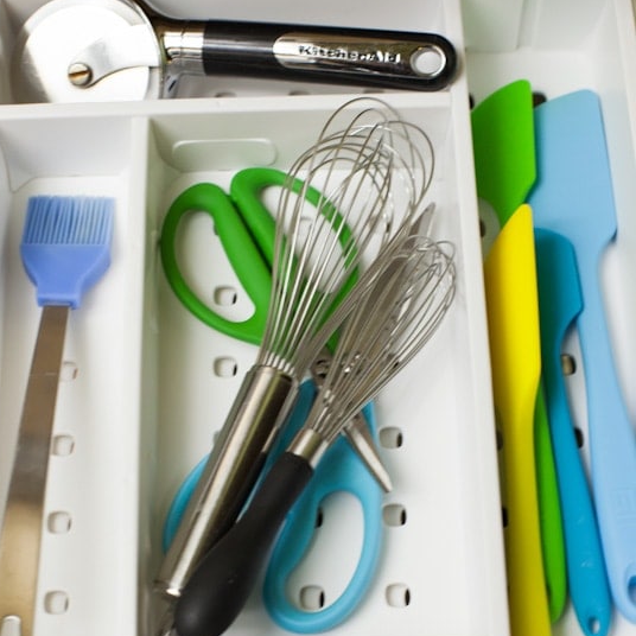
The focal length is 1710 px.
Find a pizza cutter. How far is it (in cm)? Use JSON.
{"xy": [178, 46], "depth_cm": 84.8}
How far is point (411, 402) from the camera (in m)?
0.838
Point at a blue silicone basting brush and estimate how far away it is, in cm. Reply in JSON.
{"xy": [59, 288], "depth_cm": 84.0}
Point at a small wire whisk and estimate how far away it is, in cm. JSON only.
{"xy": [296, 319], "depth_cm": 81.5}
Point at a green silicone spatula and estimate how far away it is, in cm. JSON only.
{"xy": [495, 211], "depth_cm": 88.3}
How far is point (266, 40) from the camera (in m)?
0.838
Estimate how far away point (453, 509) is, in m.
0.816
